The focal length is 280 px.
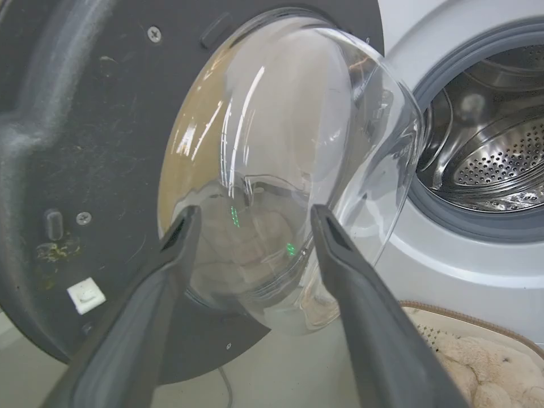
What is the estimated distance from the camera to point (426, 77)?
16.57 inches

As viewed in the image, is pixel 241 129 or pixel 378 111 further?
pixel 378 111

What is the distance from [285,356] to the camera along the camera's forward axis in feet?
2.084

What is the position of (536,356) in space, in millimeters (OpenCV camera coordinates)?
(472, 273, 486)

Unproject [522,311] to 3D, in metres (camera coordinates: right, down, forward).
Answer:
(0.456, 0.197, 0.504)

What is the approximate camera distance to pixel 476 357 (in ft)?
1.610

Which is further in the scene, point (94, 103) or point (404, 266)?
point (404, 266)

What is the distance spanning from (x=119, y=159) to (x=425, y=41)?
1.486 ft

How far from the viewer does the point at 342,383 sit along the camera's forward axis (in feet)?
1.908

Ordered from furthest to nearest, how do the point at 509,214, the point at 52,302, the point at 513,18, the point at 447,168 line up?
1. the point at 447,168
2. the point at 509,214
3. the point at 513,18
4. the point at 52,302

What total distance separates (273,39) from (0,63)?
0.148m

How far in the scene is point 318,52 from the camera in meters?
0.193

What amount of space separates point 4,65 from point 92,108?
39 mm

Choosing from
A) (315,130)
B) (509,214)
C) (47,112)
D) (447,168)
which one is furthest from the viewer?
(447,168)

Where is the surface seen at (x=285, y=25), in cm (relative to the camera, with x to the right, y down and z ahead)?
(0.9, -12.7, 19.1)

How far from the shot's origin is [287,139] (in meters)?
0.192

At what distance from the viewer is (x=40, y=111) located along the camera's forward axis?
12.1 centimetres

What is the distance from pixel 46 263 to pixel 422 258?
582 millimetres

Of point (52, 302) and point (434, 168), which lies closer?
point (52, 302)

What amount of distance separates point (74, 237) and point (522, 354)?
2.267 ft

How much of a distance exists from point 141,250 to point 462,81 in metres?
0.838

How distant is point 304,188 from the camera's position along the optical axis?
20.5cm

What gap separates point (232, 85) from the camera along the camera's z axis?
6.80 inches
